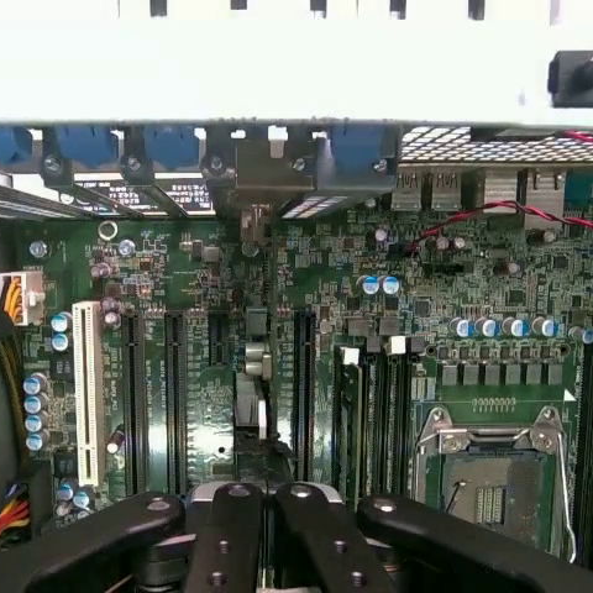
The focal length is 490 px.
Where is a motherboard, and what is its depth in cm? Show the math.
Pixel: (402, 361)
Opposite edges: (24, 348), (587, 386)
Size in pixels = sqrt((587 - 24)**2 + (386 - 348)**2) = 564 px
Real size ~ 27.6 cm
Depth = focal length * real size / size in pixels = 490 * 27.6 / 564 = 24.0 cm
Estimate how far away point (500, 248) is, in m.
0.232
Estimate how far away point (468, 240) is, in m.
0.231
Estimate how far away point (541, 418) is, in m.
0.239
